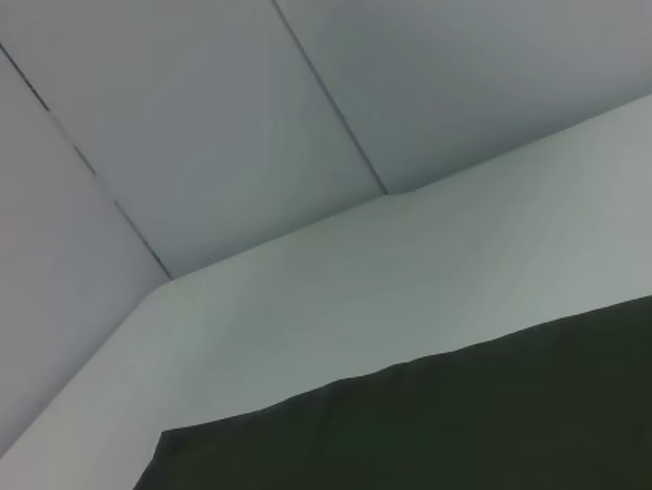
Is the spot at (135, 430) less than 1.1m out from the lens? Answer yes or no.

yes

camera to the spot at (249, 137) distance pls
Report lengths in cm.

110.3cm

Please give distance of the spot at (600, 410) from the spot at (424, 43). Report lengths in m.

0.535m

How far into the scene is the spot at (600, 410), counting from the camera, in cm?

50.6cm

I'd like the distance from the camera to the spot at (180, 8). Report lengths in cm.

103.9cm

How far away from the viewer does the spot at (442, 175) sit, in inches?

40.2in

